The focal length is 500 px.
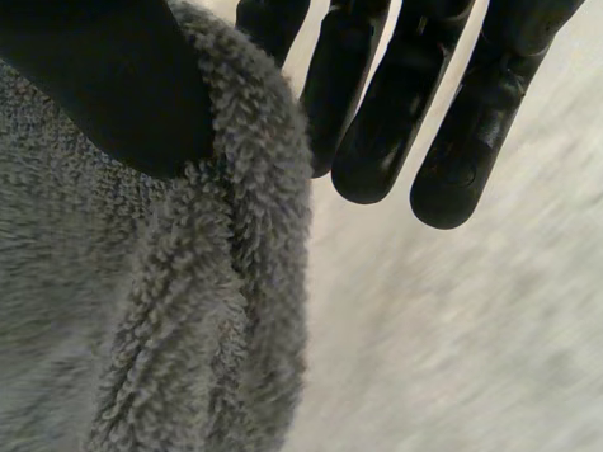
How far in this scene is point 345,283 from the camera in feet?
1.95

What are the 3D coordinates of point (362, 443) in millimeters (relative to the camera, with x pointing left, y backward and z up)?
(-65, -540, -233)

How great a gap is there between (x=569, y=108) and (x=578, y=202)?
0.353 ft

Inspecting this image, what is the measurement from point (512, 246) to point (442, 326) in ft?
0.37

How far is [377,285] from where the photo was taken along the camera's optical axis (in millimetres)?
578

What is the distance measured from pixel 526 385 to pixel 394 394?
0.431 feet

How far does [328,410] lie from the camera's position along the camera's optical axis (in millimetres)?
563

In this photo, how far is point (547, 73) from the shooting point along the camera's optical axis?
0.56 meters

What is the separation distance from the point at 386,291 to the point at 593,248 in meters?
0.21

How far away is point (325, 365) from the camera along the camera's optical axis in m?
0.58

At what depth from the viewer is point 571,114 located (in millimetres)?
544

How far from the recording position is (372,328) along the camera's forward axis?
56.8 cm

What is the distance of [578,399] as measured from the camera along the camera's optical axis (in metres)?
0.48

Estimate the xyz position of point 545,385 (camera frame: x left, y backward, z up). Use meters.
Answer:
(-0.237, -0.492, -0.155)

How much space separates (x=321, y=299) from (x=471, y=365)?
0.18 m

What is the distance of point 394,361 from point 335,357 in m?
0.07

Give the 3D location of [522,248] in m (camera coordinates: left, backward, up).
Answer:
(-0.232, -0.529, -0.023)

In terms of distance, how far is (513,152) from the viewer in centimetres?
55.8
